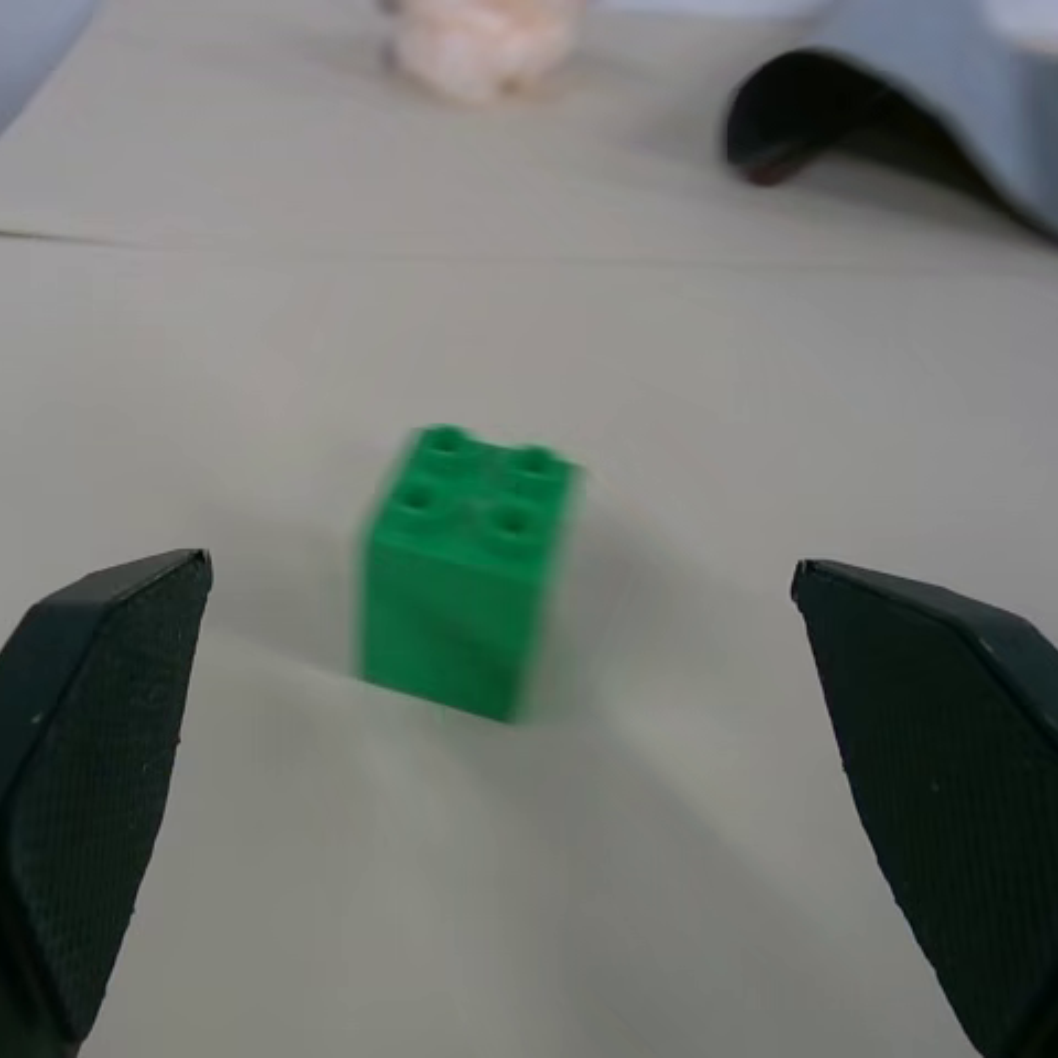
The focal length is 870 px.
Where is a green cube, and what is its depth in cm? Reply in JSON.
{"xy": [468, 527], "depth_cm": 14.0}
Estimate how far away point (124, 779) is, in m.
0.075
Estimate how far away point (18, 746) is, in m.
0.061
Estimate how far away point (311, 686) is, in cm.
14.9
